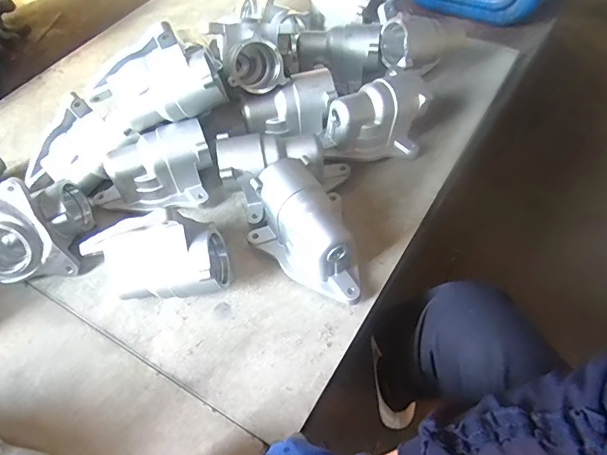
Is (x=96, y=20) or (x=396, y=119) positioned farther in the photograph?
(x=96, y=20)

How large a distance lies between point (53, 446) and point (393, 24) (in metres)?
0.705

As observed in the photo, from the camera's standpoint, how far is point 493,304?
0.497m

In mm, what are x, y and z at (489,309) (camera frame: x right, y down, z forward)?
(199, 89, 497)

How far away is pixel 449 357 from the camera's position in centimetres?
53.3

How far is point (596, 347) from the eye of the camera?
1035mm

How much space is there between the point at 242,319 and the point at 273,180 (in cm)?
17.3

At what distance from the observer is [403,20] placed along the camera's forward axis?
70.3 cm

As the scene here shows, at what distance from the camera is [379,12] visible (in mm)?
770

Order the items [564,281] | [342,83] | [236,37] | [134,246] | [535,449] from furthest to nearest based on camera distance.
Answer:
[564,281]
[342,83]
[236,37]
[134,246]
[535,449]

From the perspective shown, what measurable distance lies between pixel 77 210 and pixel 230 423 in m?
0.368

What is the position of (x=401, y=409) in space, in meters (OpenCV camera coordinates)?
(0.174, 0.324, 0.822)

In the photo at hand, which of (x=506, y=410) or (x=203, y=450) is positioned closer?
(x=506, y=410)

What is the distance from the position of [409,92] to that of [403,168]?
0.109m

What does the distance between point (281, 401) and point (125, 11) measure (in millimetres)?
995

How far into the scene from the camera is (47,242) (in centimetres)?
57.7

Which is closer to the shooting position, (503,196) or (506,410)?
(506,410)

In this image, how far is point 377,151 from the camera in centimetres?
67.4

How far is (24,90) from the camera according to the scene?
87.3cm

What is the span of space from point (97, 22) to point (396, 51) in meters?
0.726

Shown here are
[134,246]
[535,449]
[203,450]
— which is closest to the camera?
[535,449]

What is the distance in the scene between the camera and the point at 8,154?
2.505 ft

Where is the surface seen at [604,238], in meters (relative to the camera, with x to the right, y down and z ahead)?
(0.692, 0.026, 1.062)
